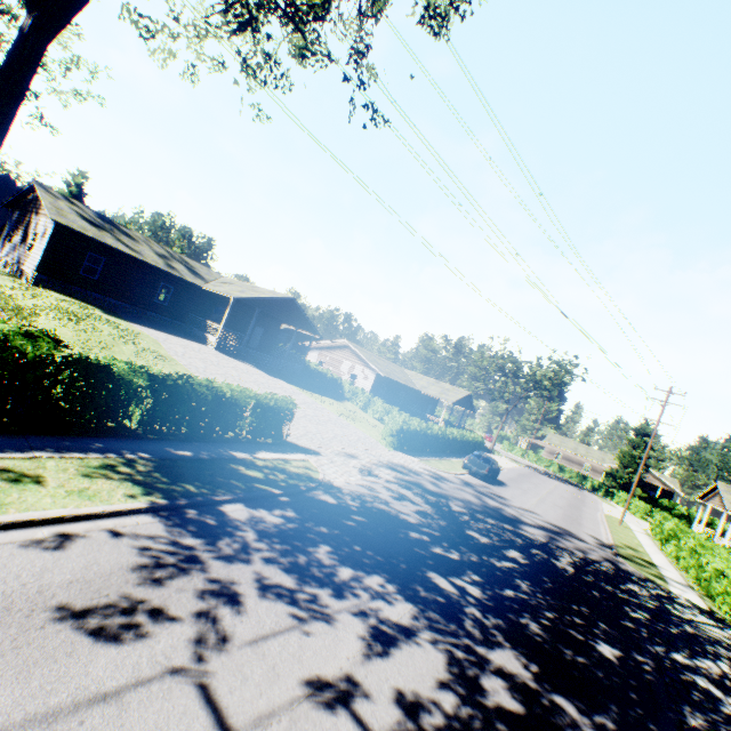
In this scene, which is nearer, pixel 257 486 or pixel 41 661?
pixel 41 661

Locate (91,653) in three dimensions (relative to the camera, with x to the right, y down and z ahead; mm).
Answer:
(-2985, 3147, 3988)

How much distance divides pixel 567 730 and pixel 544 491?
99.8ft

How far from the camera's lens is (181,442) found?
10.7 m

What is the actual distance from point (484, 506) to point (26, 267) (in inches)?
1222

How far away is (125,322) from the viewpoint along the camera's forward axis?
75.2ft

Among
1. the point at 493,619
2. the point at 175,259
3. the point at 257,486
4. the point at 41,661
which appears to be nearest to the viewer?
the point at 41,661

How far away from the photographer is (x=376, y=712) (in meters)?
4.63

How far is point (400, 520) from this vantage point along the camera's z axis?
11.6m

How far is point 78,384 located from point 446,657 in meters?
10.2

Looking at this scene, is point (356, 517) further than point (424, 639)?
Yes

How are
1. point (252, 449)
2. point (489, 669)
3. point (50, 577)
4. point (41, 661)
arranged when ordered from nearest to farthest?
point (41, 661), point (50, 577), point (489, 669), point (252, 449)

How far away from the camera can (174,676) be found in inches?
161

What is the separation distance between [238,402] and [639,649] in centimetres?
1301

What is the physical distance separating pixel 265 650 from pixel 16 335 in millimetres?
7800

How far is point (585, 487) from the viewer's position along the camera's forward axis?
2227 inches

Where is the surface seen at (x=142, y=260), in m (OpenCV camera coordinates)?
(-15.77, -7.38, 25.81)

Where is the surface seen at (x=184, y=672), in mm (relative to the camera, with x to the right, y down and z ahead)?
(-2072, 3510, 4184)

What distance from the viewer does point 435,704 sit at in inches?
201

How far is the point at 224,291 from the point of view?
28.8 m

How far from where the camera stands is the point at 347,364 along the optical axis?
41156 mm

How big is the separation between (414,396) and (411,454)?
24355 mm
